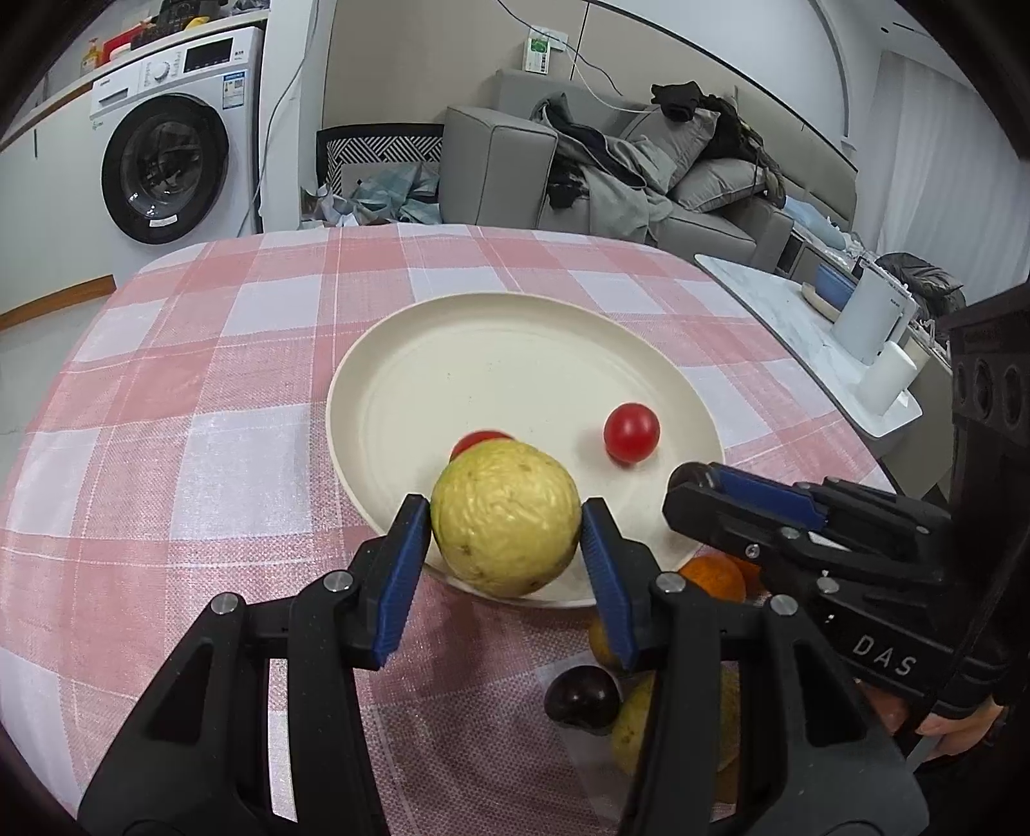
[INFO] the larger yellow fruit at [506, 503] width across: 0.046 m
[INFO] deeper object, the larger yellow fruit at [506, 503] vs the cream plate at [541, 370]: the cream plate
